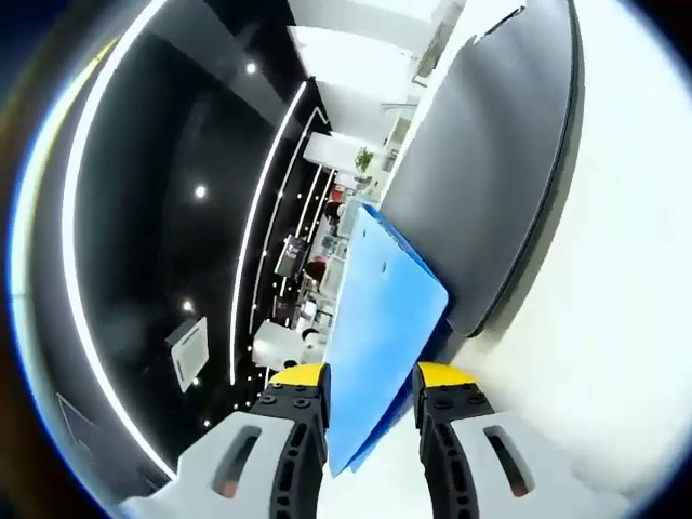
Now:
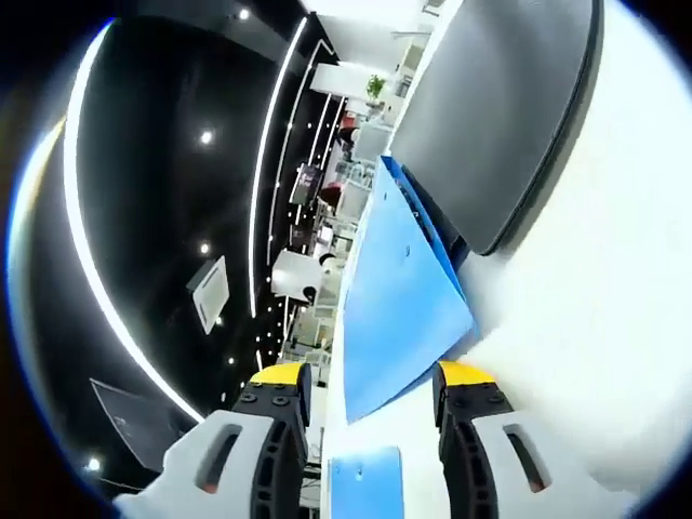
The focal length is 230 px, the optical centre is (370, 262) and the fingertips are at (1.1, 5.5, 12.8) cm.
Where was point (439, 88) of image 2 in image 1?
[428, 149]
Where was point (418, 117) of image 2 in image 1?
[407, 179]
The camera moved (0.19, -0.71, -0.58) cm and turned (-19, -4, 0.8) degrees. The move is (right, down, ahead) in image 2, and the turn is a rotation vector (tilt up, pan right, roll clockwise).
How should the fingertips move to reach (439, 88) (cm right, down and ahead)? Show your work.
Same point in image 1: (428, 149)
Lens distortion: too large to triangulate
Estimated depth ≈ 17.7 cm
Right of the camera ≈ 7.0 cm
Down from the camera ≈ -17.9 cm
From the fingertips = (right, down, depth) - fingertips = (7.0, -17.9, 17.7) - (1.1, 5.5, 12.8) = (5.9, -23.4, 4.9) cm
Between the fingers? no
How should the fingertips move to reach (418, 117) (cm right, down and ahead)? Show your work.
Same point in image 1: (407, 179)
Lens distortion: too large to triangulate
Estimated depth ≈ 21.6 cm
Right of the camera ≈ 5.4 cm
Down from the camera ≈ -16.3 cm
From the fingertips = (right, down, depth) - fingertips = (5.4, -16.3, 21.6) - (1.1, 5.5, 12.8) = (4.3, -21.8, 8.8) cm
Between the fingers? no
